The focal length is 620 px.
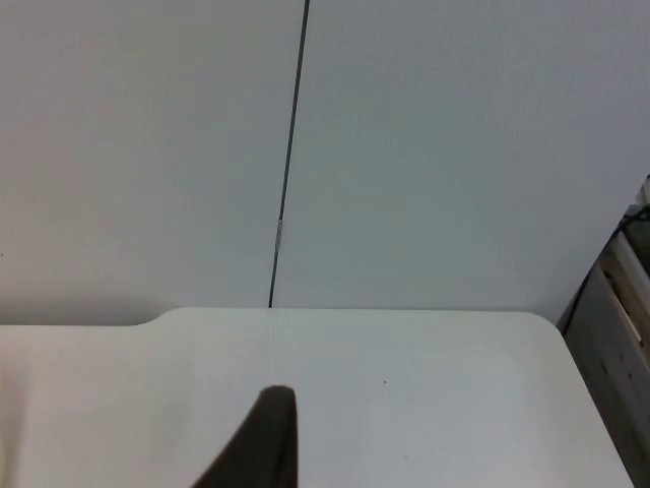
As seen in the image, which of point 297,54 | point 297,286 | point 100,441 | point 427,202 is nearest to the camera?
point 297,54

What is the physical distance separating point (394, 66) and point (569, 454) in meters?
0.46

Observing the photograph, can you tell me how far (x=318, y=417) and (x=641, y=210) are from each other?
23.56 inches

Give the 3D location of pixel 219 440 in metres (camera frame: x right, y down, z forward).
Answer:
(-0.107, 0.185, 0.641)

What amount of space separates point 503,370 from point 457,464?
154mm

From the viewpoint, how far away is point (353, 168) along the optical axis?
2.107ft

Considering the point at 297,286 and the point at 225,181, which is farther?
the point at 297,286

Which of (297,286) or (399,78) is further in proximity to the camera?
(297,286)

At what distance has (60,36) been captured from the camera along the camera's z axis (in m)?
0.51

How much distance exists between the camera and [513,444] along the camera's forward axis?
27.08 inches

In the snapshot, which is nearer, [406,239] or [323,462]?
[323,462]

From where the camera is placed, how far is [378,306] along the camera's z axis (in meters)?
0.81

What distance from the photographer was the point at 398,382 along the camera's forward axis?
28.64 inches

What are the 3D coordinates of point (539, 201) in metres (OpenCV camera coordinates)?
(0.246, -0.068, 0.709)

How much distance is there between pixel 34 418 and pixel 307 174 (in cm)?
37.1

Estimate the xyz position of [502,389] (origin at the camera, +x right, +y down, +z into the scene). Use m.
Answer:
(0.213, 0.153, 0.743)

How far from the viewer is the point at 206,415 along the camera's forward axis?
660mm

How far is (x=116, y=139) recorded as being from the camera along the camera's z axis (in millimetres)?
587

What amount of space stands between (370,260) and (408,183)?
12.1cm

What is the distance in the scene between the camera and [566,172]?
681 millimetres

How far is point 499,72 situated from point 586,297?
0.55m

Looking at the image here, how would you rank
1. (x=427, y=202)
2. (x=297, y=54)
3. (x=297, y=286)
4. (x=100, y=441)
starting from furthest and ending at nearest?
(x=297, y=286) → (x=427, y=202) → (x=100, y=441) → (x=297, y=54)

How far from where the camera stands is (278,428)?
0.313ft
